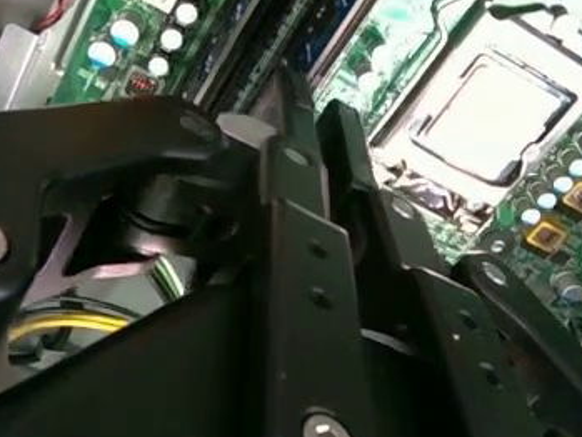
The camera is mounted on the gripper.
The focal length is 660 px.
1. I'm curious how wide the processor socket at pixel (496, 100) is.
5.6 cm.
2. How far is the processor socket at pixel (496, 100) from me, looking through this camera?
19.6 cm.
